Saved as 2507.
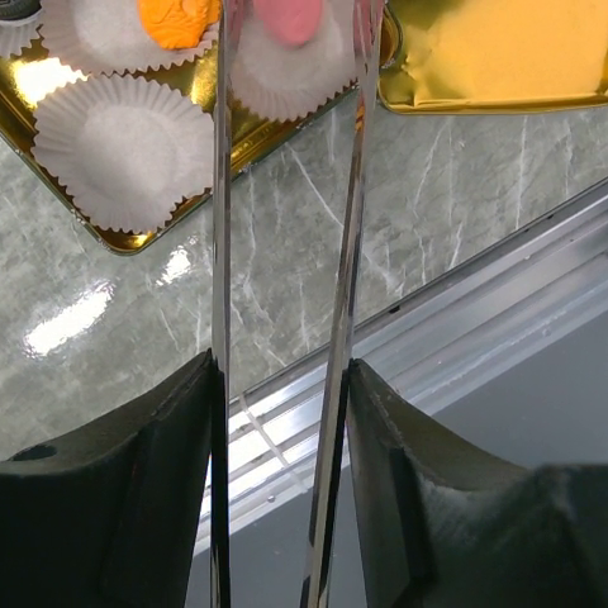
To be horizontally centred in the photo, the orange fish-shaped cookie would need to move right.
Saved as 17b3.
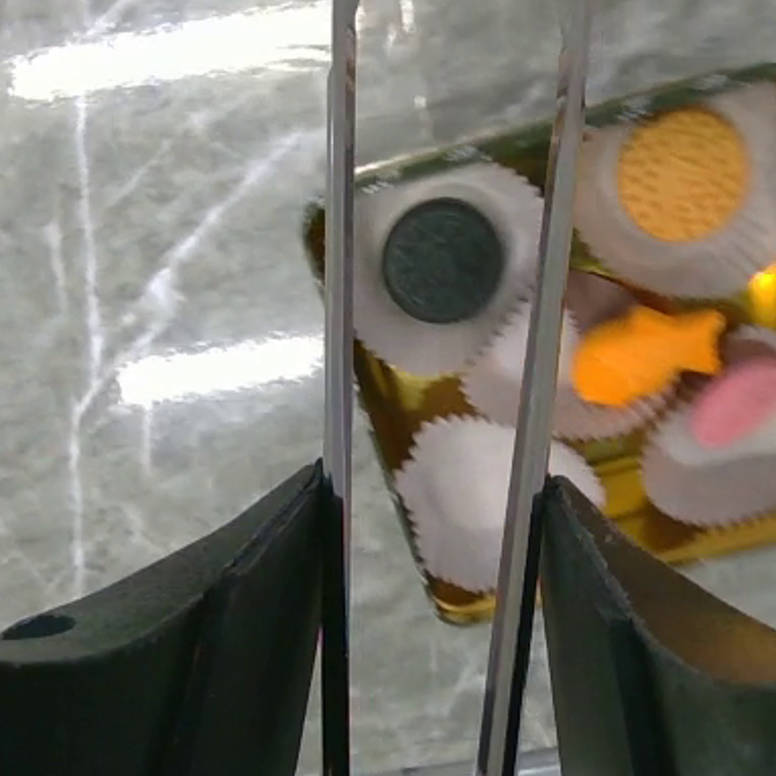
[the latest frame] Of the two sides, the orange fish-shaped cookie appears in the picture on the right.
